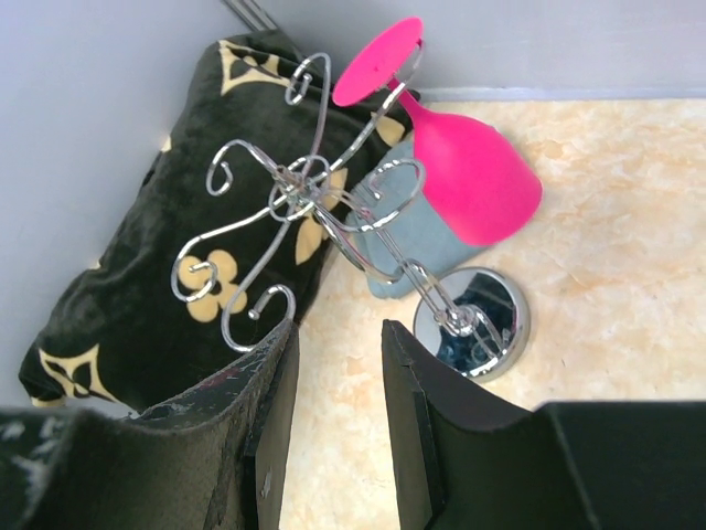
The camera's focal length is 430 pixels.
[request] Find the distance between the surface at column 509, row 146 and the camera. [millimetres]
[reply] 332
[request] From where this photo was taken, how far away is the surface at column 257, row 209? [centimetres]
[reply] 63.4
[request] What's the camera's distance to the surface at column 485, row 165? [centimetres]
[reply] 31.6
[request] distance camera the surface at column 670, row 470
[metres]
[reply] 0.031
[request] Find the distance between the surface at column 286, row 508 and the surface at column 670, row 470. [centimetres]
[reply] 65.5
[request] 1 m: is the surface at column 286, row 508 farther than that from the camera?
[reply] No.
